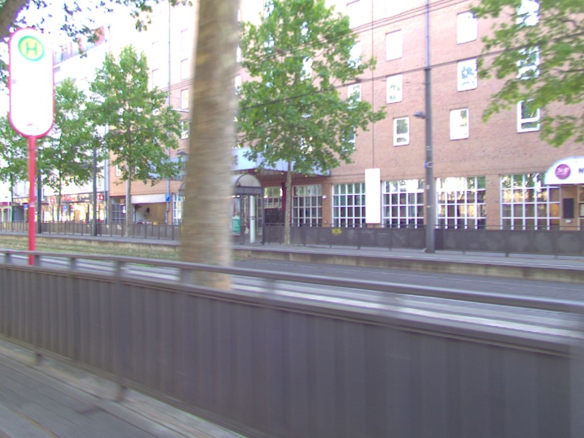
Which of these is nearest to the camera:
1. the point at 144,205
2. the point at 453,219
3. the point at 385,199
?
the point at 453,219

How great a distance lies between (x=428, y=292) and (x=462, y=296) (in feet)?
3.03

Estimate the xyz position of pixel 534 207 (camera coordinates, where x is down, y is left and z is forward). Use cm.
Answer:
(-69, -1470, 3090)

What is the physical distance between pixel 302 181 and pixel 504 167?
14.7 meters

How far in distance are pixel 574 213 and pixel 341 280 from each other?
61.0ft

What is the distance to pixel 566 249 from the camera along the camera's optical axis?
14.9 m

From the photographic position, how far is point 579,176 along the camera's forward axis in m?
23.2

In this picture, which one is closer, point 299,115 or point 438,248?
point 438,248

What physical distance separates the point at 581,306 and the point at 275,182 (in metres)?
31.9

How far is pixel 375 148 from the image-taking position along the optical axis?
33.7 m

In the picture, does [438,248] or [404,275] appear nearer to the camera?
[404,275]

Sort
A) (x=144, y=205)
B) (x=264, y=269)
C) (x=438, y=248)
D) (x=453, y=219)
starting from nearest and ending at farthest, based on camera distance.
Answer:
1. (x=264, y=269)
2. (x=438, y=248)
3. (x=453, y=219)
4. (x=144, y=205)

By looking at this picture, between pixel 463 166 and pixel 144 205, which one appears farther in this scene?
pixel 144 205

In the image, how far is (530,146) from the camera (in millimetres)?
27223

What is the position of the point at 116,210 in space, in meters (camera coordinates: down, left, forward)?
(-0.91, 19.89, 57.69)

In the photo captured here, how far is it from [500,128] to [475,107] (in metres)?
1.91

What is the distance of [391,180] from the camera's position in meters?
32.9

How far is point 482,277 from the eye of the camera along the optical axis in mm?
13268

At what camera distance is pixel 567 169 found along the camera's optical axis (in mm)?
23470

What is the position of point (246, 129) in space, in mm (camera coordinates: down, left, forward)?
(-3399, 1783, 19816)

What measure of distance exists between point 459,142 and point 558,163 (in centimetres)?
553

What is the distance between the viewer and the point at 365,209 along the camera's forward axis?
33987 millimetres

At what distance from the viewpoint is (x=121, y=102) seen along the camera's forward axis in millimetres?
30171
